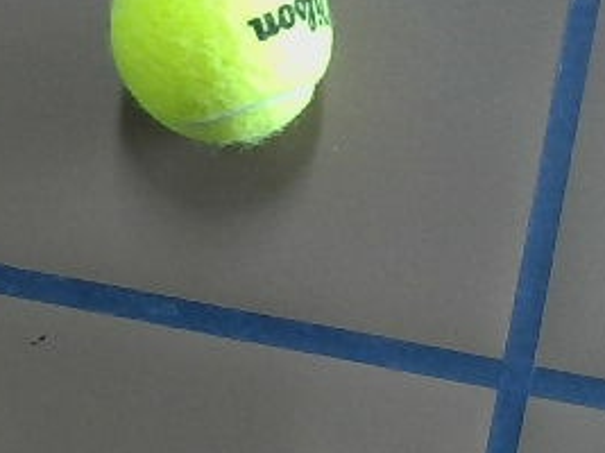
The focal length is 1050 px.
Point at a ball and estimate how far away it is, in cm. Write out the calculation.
Pixel: (223, 30)
Endpoints: (112, 28), (331, 28)
Size in the image = 331 - 112 = 219 px
Physical size ~ 6.5 cm
Depth = focal length * physical size / size in the image = 1050 * 6.5 / 219 = 31.2 cm
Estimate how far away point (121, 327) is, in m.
0.35
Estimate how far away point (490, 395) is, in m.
0.35
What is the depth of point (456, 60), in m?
0.36
